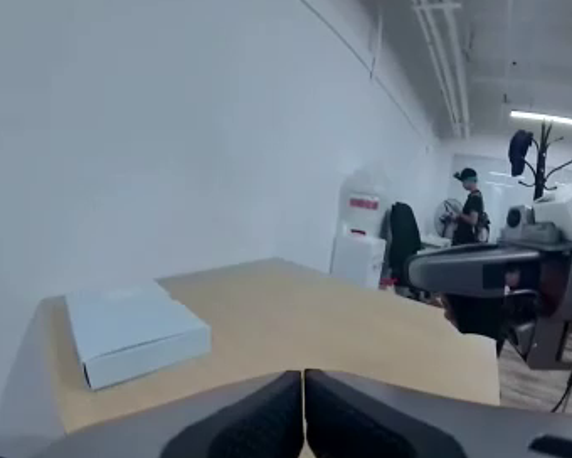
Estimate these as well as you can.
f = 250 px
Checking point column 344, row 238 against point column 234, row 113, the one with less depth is point column 234, row 113.
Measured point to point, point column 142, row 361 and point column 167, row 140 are 68 cm apart.
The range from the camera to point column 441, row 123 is 423 cm.
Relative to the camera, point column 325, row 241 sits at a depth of 168 cm.
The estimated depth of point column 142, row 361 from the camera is 38 cm.
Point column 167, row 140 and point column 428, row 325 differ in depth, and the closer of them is point column 428, row 325.
